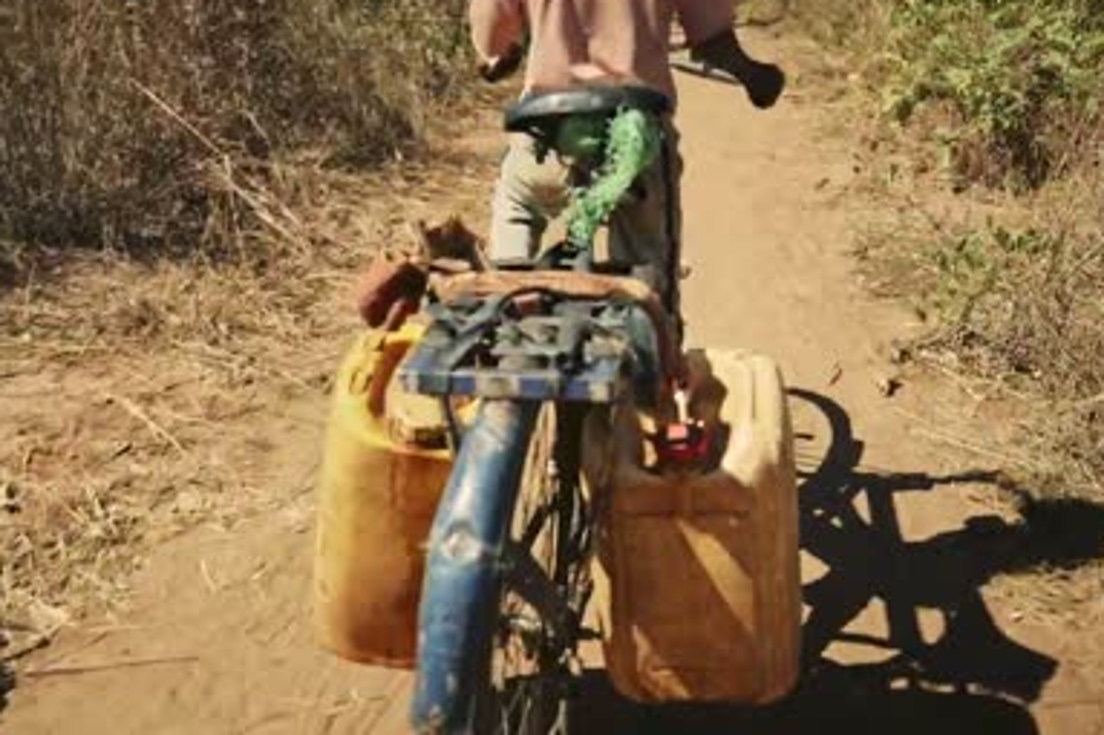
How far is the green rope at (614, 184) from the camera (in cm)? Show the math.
Edge pixels: (588, 116), (588, 247)
Physical span ≈ 25.5 cm
Apparent span = 247 − 116 = 131 px
Focal length ≈ 1320 px
Distance from the camera = focal length × physical span ÷ apparent span = 1320 × 25.5 ÷ 131 = 256.9 cm
